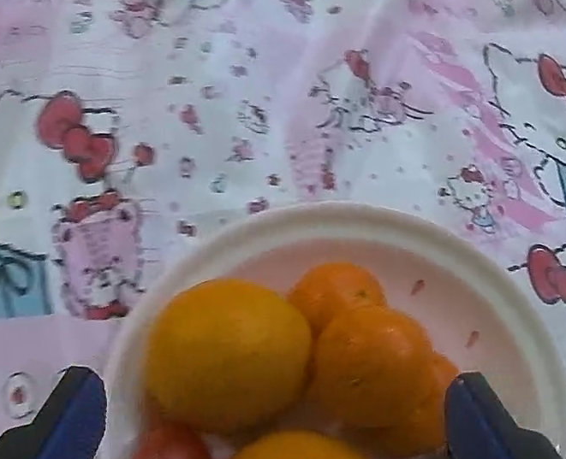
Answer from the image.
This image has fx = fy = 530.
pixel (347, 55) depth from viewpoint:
304 mm.
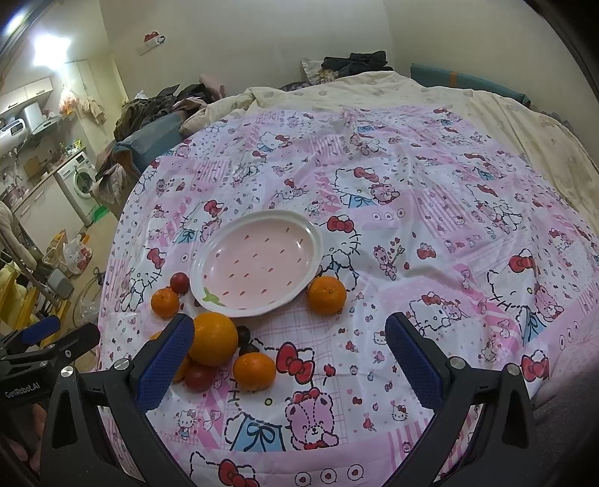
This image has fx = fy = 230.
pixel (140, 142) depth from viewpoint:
497 mm.
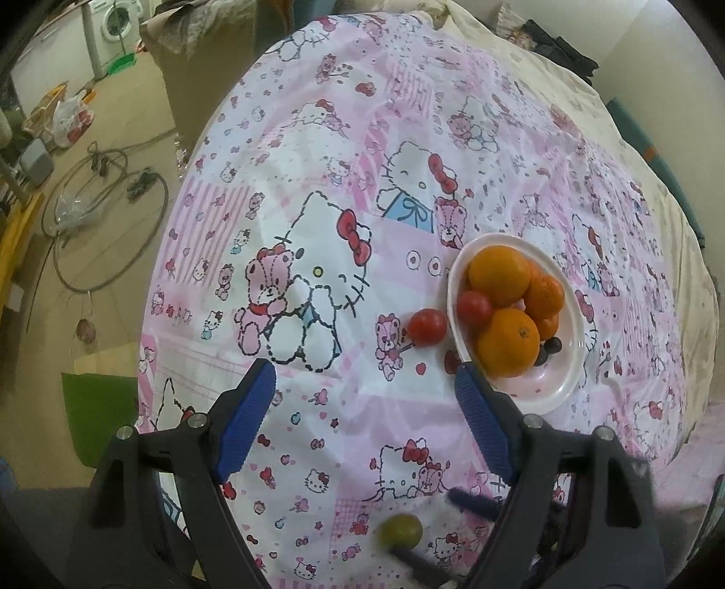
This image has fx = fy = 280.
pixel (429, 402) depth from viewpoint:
212 mm.
